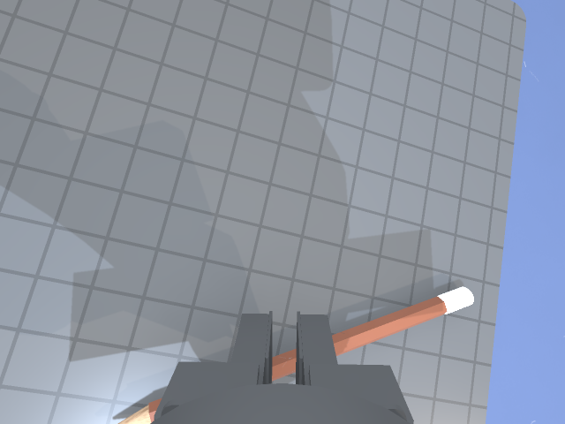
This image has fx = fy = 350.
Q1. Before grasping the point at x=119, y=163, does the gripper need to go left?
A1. yes

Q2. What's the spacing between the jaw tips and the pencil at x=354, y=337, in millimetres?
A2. approx. 29 mm

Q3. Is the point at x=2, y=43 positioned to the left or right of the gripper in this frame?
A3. left

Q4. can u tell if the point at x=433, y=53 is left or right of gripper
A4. right

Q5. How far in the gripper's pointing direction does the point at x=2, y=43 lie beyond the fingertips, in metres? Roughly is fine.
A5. approx. 0.03 m

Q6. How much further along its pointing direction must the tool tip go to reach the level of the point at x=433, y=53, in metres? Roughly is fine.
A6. approx. 0.07 m

